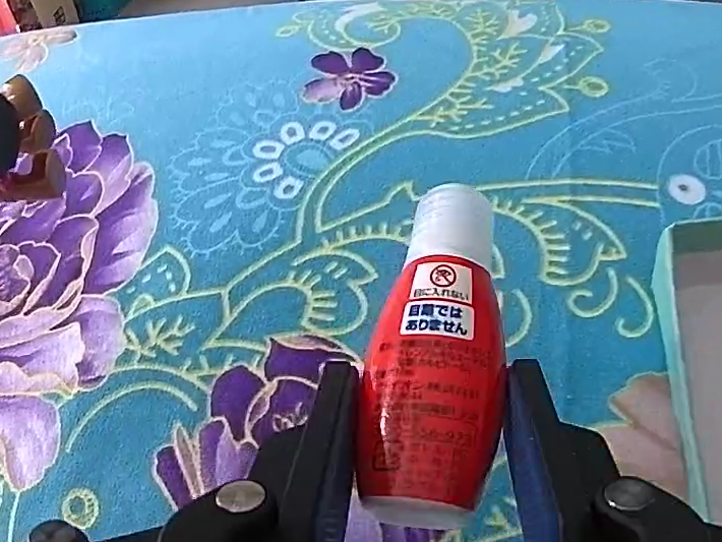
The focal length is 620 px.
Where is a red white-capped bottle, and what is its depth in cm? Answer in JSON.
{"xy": [428, 385], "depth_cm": 10.6}
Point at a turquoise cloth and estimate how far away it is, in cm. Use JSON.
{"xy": [479, 131], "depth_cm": 25.3}
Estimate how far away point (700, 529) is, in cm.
6.8
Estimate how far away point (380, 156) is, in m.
0.250
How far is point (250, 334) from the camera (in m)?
0.203
